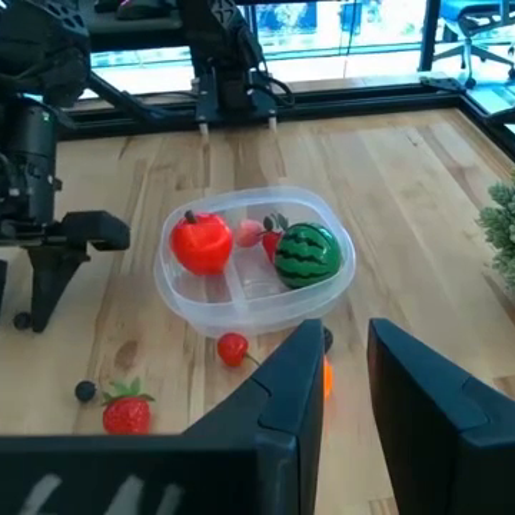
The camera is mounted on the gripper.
As the wrist camera sees it, which direction, left or right, takes the gripper away from contact with the red fruit located at (200, 235)? Answer: right
After a horizontal flip of this photo, the gripper would be on which side of the red fruit located at (200, 235): right or left? Answer: left
Suppose the strawberry located at (128, 414) and a cup placed at the exact middle of the image trade positions. Which way does the strawberry located at (128, 414) travel, left or right? Answer: right
To nest the strawberry located at (128, 414) onto the striped green ball, which horizontal direction must the strawberry located at (128, 414) move as the camera sees it: right or left? Answer: right
